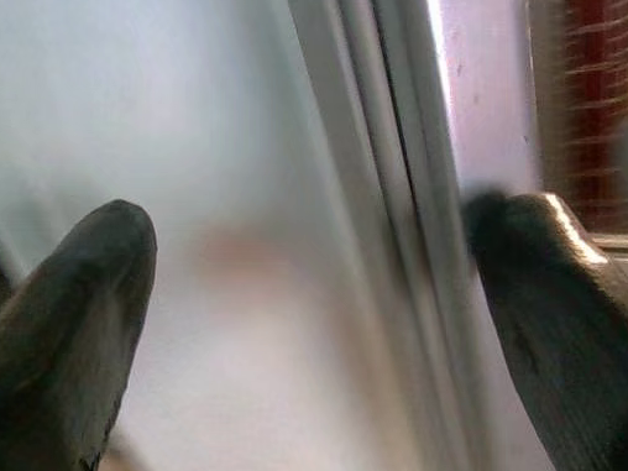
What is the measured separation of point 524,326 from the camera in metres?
0.080

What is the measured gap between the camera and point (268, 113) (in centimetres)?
10.7

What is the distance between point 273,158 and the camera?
109 mm

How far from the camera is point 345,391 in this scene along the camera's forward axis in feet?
0.461

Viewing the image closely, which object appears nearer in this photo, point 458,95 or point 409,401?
point 458,95

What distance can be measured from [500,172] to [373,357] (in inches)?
2.12

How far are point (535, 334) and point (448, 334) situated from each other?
0.026 meters

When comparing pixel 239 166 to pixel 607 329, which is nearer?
pixel 607 329

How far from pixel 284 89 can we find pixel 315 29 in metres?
0.016

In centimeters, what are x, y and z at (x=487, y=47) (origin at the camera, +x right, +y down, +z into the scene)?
(3.1, -3.4, 8.9)

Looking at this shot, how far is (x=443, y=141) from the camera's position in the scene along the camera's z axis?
84 mm

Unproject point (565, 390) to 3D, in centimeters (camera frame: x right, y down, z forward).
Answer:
(3.5, 2.2, 7.3)

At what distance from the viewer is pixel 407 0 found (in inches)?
2.96

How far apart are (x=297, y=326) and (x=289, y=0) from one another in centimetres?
7.8

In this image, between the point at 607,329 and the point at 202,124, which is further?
the point at 202,124

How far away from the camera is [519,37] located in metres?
0.103

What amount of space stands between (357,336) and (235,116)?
0.060 m

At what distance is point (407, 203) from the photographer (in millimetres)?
92

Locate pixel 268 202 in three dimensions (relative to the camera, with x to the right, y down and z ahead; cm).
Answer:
(-1.1, -0.8, 11.4)

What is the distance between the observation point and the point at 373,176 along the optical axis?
3.58 inches

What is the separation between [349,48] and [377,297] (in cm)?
4.9
